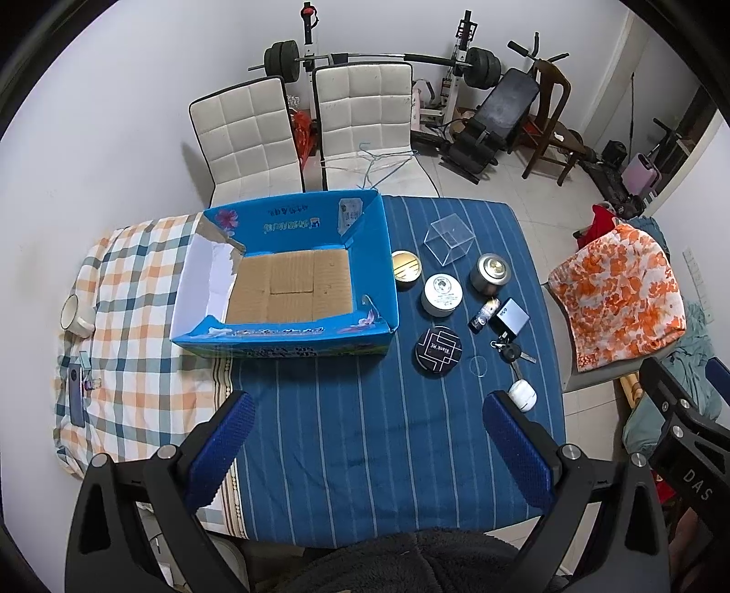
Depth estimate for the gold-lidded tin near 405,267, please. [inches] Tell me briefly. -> Roughly 20.5in from the viewpoint.
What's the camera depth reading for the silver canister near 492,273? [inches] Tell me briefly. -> Approximately 19.5in.
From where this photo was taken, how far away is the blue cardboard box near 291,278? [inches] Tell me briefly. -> 21.0in, roughly.
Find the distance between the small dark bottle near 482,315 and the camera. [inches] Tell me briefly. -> Approximately 19.8in.
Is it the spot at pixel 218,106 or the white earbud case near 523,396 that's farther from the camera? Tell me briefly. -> I'd go with the spot at pixel 218,106.
